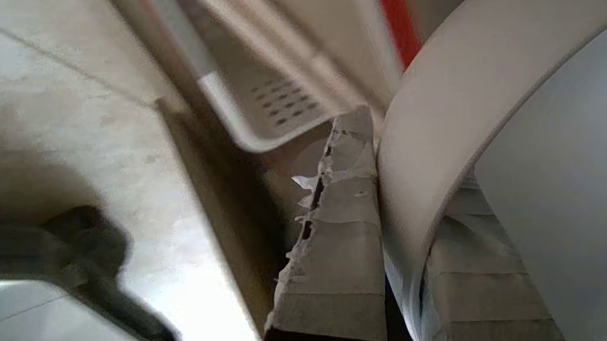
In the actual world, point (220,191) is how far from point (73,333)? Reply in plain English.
The distance is about 18.7 cm.
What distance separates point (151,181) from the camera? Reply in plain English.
I'd say 70.6 cm.
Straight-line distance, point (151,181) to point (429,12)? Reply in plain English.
About 60.5 cm apart.
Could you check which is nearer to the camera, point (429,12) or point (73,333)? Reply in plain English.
That's point (429,12).
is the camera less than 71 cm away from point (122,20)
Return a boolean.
True
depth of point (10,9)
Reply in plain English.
Somewhere near 53.6 cm.
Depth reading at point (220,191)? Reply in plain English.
It's about 46.0 cm away.
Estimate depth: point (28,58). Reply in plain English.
Point (28,58) sits about 56.7 cm away.
